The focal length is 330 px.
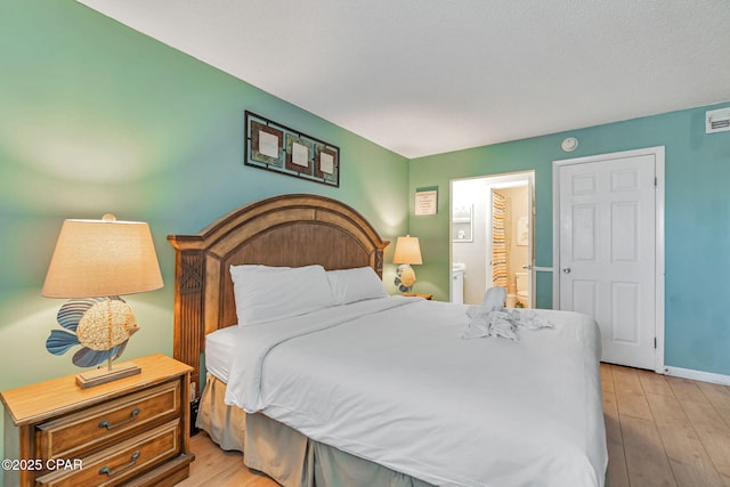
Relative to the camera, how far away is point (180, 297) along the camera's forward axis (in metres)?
2.02

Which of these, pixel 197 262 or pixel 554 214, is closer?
pixel 197 262

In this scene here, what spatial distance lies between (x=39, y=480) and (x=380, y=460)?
4.15 ft

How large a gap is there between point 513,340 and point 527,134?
2745 millimetres

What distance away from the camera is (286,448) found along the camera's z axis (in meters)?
1.61

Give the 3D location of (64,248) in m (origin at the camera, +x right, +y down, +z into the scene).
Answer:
(-1.24, 0.02, 1.37)

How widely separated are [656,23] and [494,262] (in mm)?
3808

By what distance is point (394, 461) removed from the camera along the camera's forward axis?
1191 millimetres

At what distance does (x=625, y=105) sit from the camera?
2.96 m

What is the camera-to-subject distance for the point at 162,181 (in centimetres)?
206

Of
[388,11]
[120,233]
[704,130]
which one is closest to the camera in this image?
[120,233]

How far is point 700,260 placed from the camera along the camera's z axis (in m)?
3.00

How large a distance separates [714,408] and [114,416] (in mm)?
3832

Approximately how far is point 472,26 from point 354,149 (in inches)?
76.4

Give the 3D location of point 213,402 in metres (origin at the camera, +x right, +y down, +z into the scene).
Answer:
(-0.90, 0.95, 1.99)

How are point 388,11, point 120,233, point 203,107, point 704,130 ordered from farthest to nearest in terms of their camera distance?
point 704,130
point 203,107
point 388,11
point 120,233

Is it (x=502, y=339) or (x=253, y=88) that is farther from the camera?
(x=253, y=88)

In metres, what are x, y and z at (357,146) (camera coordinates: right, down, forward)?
(-0.08, -1.09, 3.74)

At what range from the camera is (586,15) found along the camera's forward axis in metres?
1.81

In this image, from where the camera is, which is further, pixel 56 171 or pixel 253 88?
pixel 253 88

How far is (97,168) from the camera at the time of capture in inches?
70.7

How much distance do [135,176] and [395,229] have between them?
3.09 m

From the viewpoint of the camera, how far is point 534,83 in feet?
8.38
